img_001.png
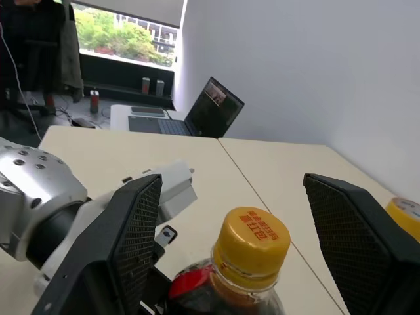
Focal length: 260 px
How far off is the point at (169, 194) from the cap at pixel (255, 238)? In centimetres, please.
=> Looks like 5 cm.
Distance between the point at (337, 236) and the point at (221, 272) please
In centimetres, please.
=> It comes to 5 cm.
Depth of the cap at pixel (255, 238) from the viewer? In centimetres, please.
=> I'd estimate 10 cm.
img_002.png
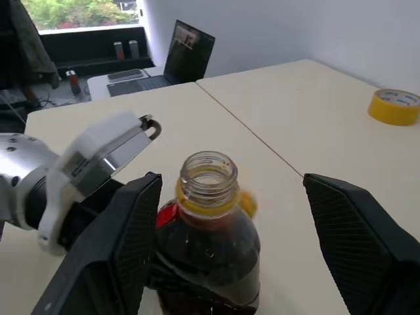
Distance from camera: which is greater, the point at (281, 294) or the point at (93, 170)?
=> The farther one is the point at (281, 294).
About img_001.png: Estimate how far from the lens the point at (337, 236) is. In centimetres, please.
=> Roughly 8 cm from the viewpoint.
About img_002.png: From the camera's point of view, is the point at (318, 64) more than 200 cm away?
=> no
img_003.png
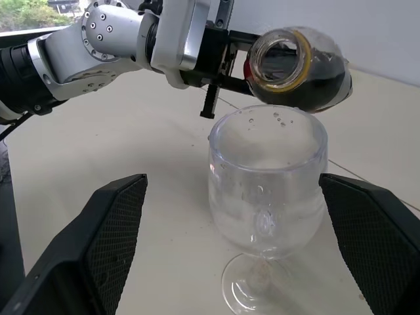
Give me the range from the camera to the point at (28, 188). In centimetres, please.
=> The point at (28, 188) sits about 34 cm away.
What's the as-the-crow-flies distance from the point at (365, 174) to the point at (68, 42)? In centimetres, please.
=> ~37 cm
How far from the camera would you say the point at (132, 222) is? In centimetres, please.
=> 9 cm from the camera.
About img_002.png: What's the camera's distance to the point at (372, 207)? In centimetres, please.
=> Roughly 7 cm from the viewpoint.
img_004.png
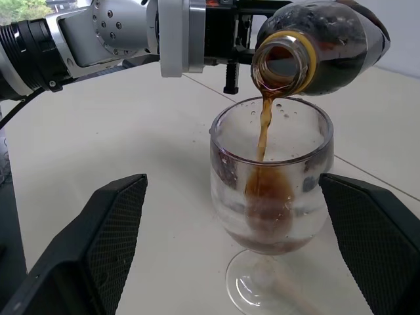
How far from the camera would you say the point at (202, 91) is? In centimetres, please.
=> Around 55 cm.
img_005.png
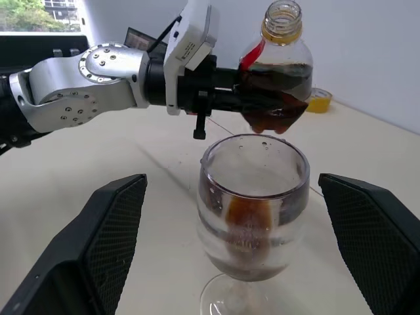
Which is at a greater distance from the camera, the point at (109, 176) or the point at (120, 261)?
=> My answer is the point at (109, 176).
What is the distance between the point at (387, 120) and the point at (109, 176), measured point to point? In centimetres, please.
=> Roughly 64 cm.
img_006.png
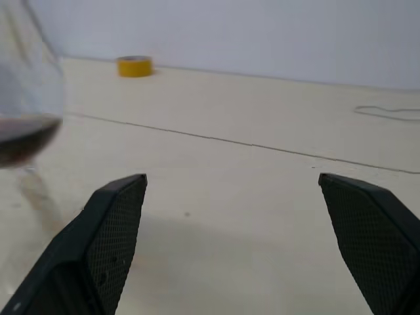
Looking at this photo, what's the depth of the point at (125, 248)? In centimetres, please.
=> Approximately 8 cm.
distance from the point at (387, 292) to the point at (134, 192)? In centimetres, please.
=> Looks like 8 cm.
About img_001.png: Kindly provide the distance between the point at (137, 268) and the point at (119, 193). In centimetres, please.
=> About 2 cm apart.
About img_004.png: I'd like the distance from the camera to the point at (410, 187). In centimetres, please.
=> Somewhere near 30 cm.
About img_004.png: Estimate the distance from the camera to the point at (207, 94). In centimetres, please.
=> About 54 cm.
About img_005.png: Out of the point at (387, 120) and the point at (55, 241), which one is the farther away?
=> I think the point at (387, 120).
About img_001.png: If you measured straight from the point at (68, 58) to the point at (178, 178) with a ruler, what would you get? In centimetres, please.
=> My estimate is 136 cm.
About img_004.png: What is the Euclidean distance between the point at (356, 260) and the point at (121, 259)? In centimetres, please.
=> Roughly 7 cm in a straight line.
